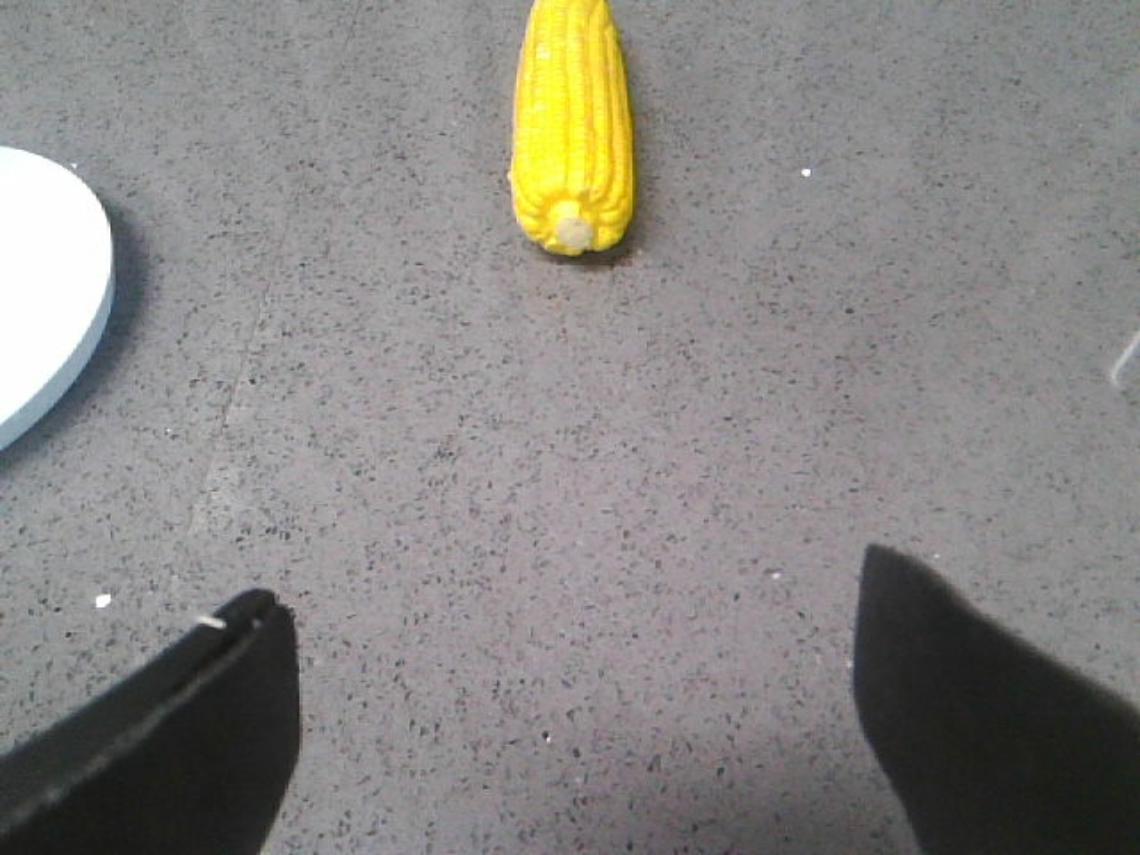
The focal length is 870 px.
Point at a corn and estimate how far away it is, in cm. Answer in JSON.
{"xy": [572, 161], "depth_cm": 33.9}
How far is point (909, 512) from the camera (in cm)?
29.9
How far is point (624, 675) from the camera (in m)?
0.271
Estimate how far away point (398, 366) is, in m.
0.340
